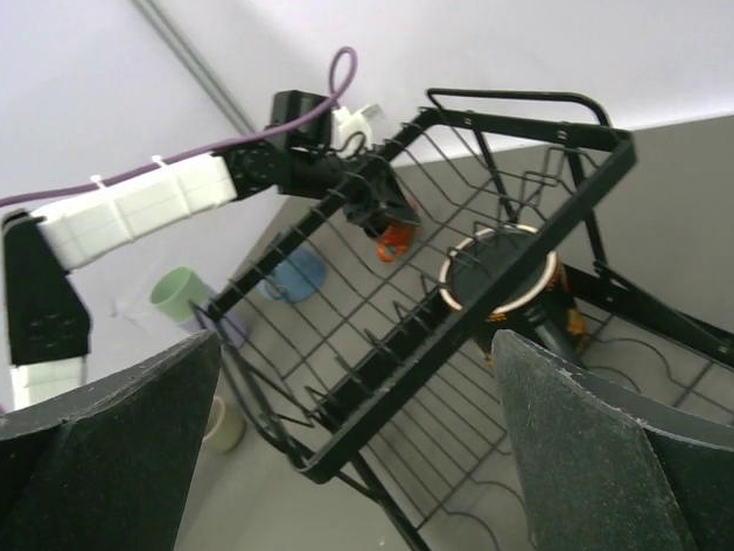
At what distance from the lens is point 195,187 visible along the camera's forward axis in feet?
1.555

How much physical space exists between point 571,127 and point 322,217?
0.189 m

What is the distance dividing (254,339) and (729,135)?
0.700 m

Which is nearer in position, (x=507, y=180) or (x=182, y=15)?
(x=507, y=180)

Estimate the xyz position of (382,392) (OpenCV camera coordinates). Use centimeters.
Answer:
(0.8, 6.0, 23.3)

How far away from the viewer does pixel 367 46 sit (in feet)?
2.397

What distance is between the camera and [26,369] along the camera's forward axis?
405 mm

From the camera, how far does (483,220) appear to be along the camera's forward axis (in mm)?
650

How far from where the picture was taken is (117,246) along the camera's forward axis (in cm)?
44.6

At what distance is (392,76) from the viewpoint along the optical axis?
75.5cm

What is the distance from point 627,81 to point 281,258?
0.527 meters

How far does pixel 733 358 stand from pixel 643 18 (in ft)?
1.374

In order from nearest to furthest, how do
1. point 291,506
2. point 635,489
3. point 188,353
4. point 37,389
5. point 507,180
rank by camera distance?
point 635,489 < point 188,353 < point 37,389 < point 291,506 < point 507,180

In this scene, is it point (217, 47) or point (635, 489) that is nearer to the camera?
point (635, 489)

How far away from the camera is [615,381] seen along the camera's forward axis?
0.400 meters

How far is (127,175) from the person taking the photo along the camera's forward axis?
17.93 inches

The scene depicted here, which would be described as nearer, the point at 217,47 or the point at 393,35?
the point at 393,35

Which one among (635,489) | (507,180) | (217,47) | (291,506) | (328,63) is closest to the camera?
(635,489)

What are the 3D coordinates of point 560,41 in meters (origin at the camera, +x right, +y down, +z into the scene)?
(0.256, -0.309, 0.599)

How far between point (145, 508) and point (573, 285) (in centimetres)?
45.0

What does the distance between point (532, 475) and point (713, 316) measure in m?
0.403

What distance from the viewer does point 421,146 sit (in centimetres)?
84.2

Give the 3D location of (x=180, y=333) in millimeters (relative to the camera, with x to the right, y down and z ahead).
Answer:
(-378, 117, 921)
